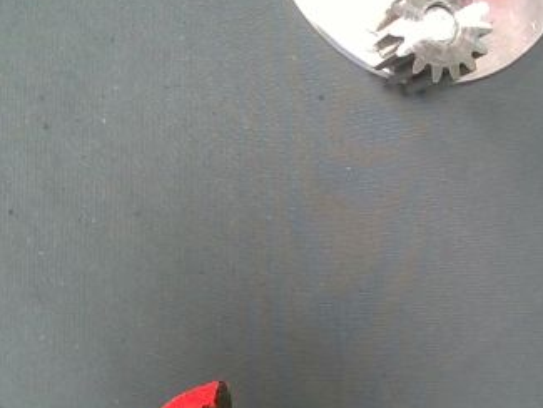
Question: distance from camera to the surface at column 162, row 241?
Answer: 25.1 cm

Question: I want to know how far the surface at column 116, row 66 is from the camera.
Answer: 24.8 cm

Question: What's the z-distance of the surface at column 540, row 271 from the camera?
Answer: 28.4 cm

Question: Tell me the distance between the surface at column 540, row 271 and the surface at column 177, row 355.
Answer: 16.4 cm

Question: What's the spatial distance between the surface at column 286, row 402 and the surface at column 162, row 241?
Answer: 8.1 cm

